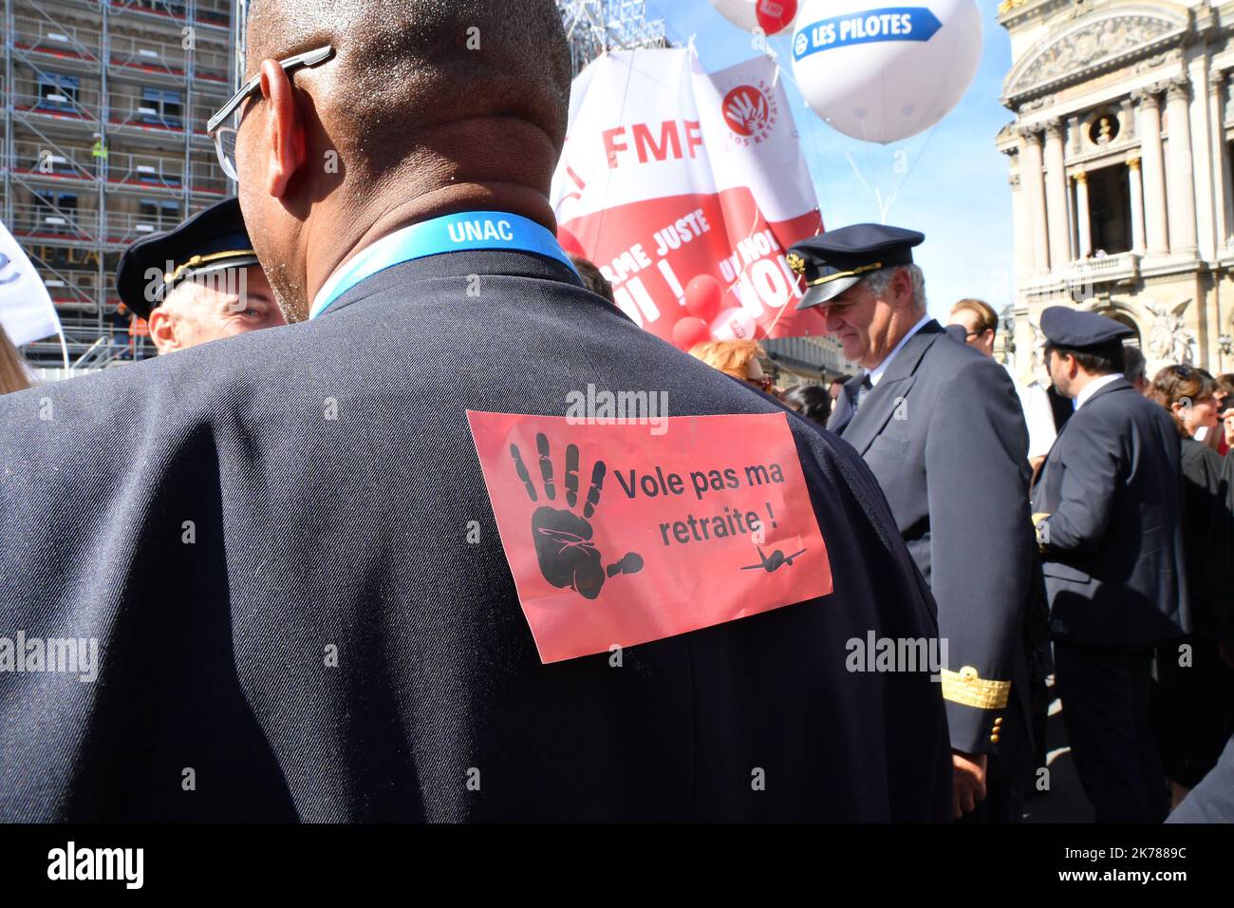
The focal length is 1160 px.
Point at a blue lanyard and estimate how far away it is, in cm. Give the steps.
Position in the image: (437, 243)
Edge pixels: (319, 291), (541, 226)
Span in pixels = √((541 − 319)² + (291 − 226)²) = 231 px
Real span ≈ 11.7 cm
Depth = focal length × real span / span in pixels = 1160 × 11.7 / 231 = 58.8 cm
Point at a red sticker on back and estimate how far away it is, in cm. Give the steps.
Position in the image: (648, 524)
Edge pixels: (495, 514), (821, 534)
Span in pixels = √((821 − 495)² + (534 − 514)²) = 327 px
Real span ≈ 15.6 cm
Depth = focal length × real span / span in pixels = 1160 × 15.6 / 327 = 55.3 cm
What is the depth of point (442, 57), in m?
0.58
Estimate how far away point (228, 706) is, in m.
0.48
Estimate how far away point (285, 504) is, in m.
0.50
